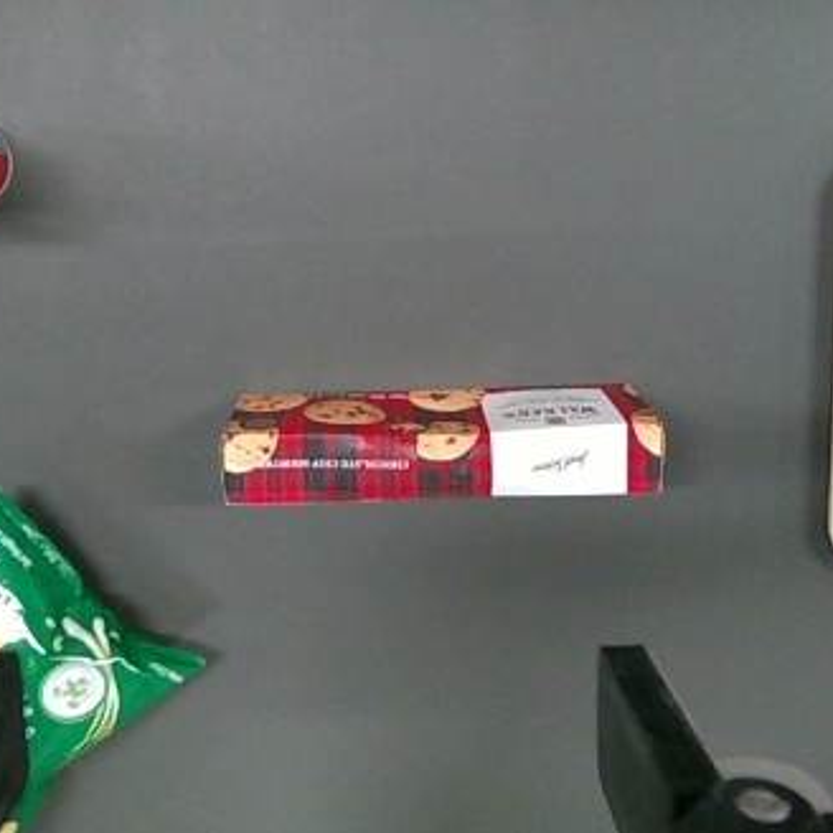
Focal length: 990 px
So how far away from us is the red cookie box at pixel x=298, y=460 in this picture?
522mm.
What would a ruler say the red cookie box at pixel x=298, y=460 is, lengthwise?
235mm.
